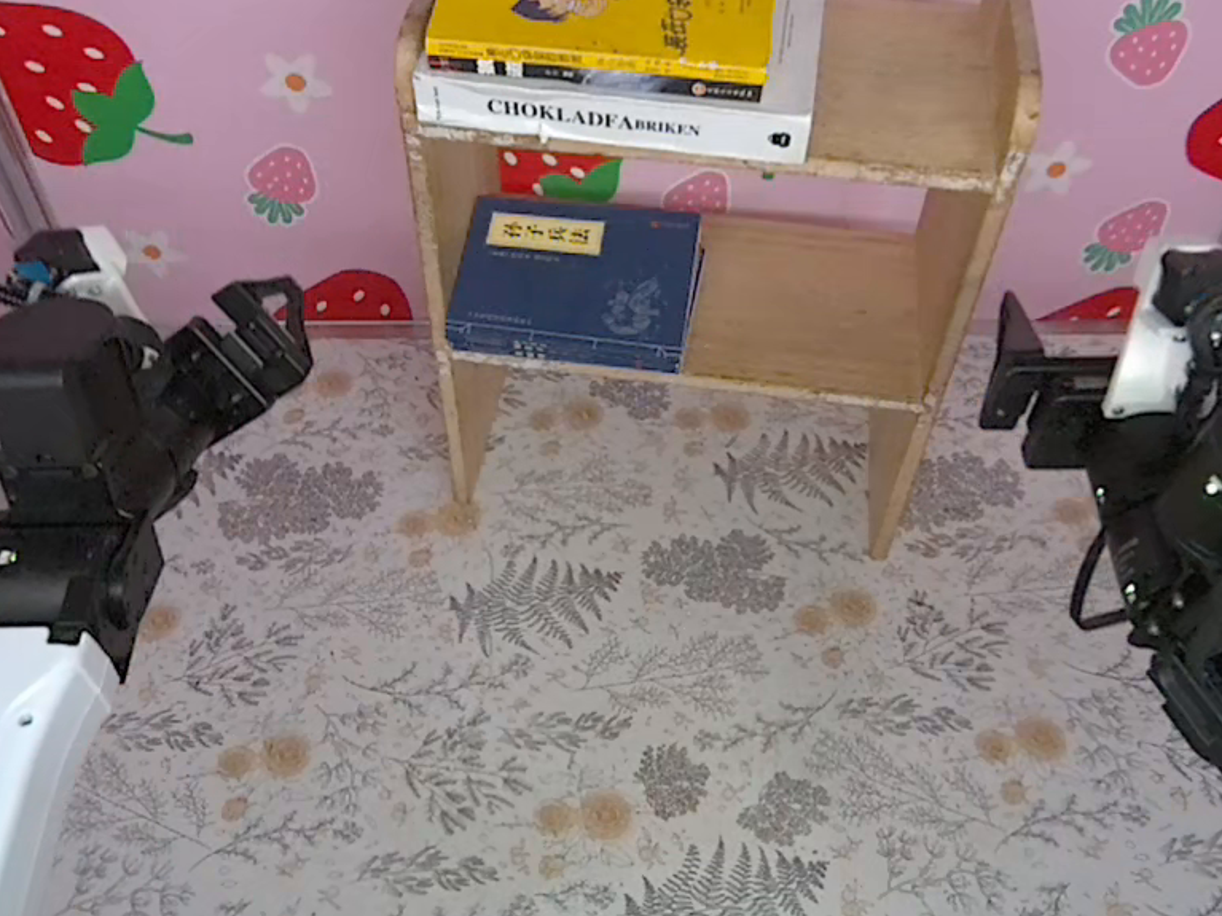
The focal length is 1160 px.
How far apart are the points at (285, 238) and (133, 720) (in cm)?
49.8
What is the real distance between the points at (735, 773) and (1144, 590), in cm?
45.0
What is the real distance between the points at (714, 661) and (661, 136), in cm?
46.6
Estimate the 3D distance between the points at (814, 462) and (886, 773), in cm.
32.3
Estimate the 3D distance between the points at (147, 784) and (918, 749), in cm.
62.0
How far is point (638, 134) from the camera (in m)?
0.739
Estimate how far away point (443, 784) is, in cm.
92.3
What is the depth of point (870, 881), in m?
0.877
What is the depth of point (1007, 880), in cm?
87.5
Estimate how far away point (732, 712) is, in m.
0.965
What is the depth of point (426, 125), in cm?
76.9
